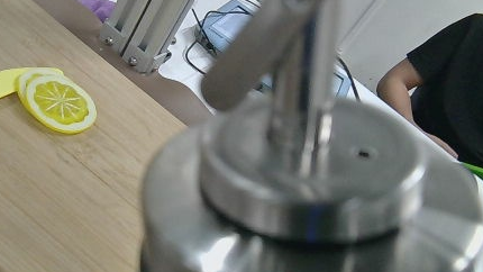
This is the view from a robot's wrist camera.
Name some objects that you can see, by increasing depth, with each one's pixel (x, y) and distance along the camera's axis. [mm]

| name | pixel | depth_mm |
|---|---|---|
| lemon slice | [55, 101] | 415 |
| lemon slice | [27, 76] | 416 |

